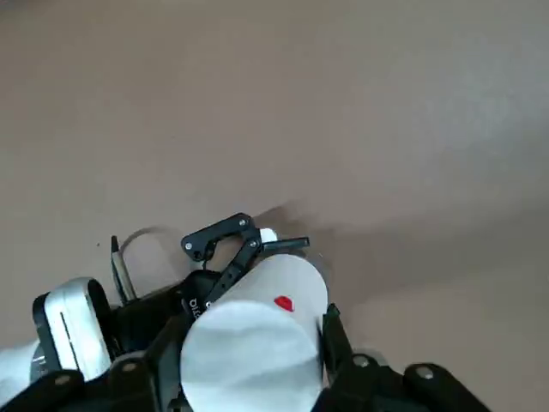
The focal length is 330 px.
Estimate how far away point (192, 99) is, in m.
0.329
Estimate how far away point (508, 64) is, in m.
0.277
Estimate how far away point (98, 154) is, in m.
0.349
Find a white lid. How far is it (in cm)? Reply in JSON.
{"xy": [257, 331], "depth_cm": 12.4}
